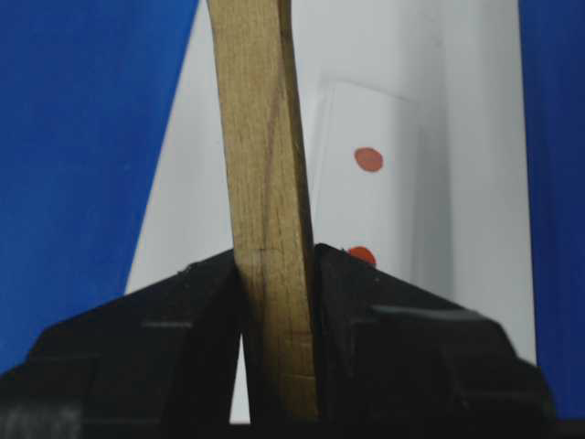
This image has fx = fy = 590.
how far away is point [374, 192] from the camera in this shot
34 cm
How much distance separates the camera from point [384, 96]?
38 cm
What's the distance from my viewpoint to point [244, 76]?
13 cm
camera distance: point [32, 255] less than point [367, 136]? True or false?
true
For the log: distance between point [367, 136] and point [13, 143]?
20 cm
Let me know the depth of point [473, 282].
35 cm
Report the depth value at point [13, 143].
32 cm
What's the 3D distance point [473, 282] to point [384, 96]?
13 cm
